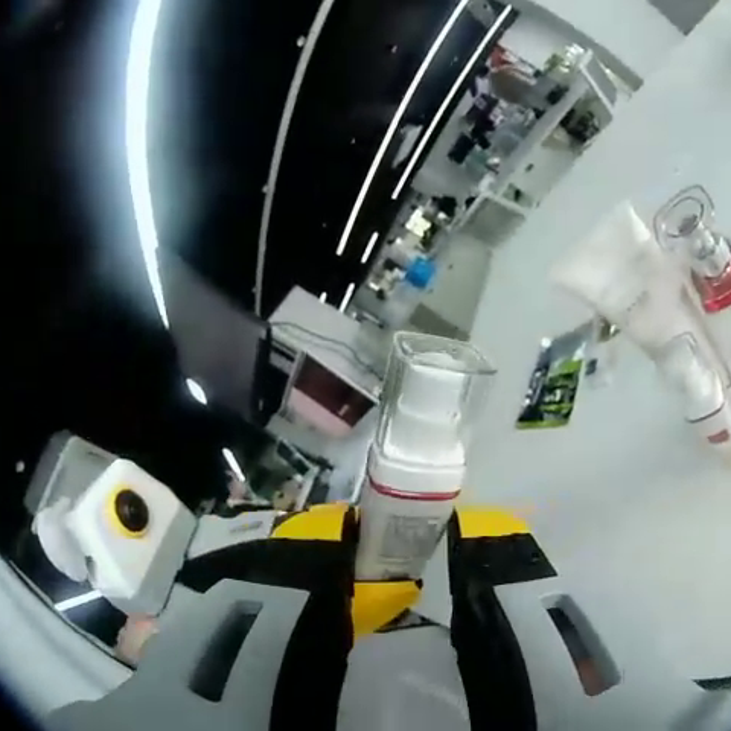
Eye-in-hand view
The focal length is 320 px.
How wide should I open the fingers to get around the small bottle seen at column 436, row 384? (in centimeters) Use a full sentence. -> The physical width of the small bottle seen at column 436, row 384 comes out to 2.8 centimeters.
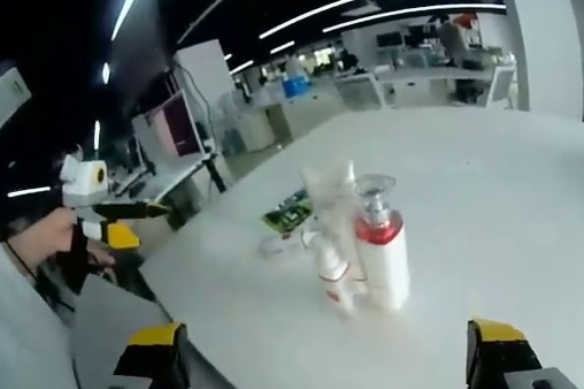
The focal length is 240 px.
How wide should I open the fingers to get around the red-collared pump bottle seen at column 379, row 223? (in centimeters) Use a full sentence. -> The physical width of the red-collared pump bottle seen at column 379, row 223 comes out to 4.5 centimeters.
